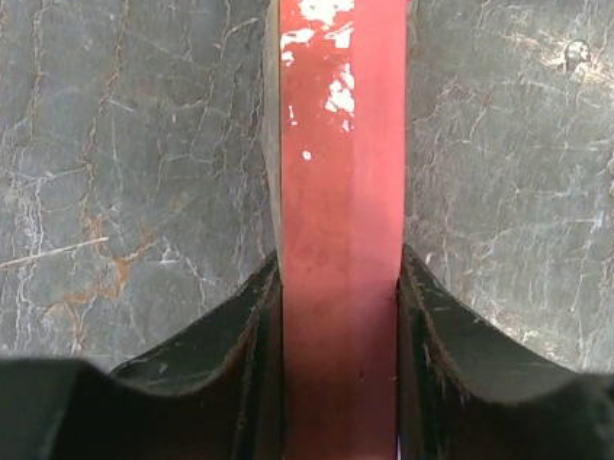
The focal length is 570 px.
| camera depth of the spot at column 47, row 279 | 22.4 centimetres |
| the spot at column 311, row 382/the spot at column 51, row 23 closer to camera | the spot at column 311, row 382 |
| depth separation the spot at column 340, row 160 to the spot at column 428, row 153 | 7.6 centimetres |
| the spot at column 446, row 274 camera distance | 19.4 centimetres |
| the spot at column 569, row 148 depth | 17.7 centimetres |
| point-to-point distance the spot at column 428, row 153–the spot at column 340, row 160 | 8.4 centimetres |
